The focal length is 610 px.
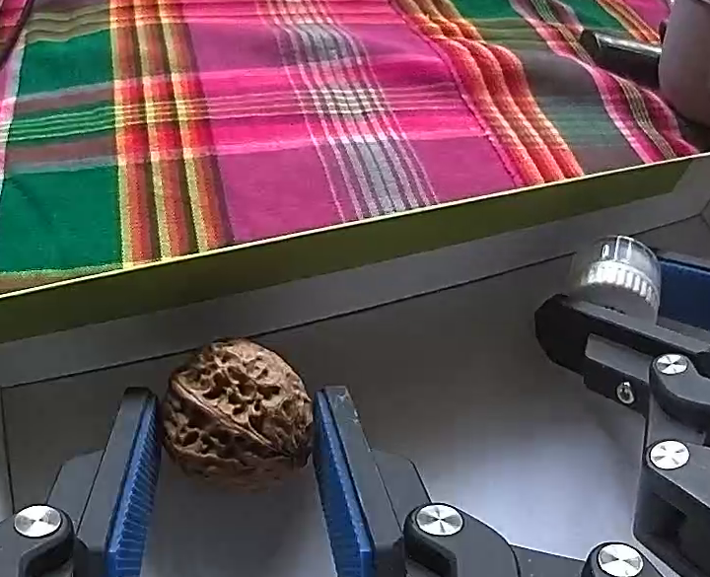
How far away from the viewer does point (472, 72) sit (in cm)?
22.5

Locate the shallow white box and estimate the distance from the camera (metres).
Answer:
(334,259), 0.135 metres

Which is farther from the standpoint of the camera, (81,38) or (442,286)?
(81,38)

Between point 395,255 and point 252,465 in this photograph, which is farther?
point 395,255

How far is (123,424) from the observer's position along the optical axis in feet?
0.329

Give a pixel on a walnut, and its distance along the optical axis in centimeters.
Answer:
(238, 407), 10.6 centimeters

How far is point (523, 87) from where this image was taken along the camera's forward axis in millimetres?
230

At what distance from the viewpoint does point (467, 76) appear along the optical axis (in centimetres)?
22.4

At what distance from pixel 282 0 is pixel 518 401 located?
7.58 inches

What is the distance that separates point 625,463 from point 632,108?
16.4 centimetres

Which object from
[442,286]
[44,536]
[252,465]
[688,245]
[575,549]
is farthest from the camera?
[688,245]

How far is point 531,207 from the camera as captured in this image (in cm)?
14.8

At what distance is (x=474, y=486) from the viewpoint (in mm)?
135

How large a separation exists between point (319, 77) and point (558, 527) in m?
0.166

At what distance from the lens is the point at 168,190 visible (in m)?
0.167

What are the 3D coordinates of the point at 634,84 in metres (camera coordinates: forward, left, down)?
(0.253, -0.135, -0.091)

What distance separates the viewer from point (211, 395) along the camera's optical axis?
107 millimetres

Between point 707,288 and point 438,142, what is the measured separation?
0.332 feet

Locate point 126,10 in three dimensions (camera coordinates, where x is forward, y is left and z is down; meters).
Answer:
(0.220, 0.091, -0.116)
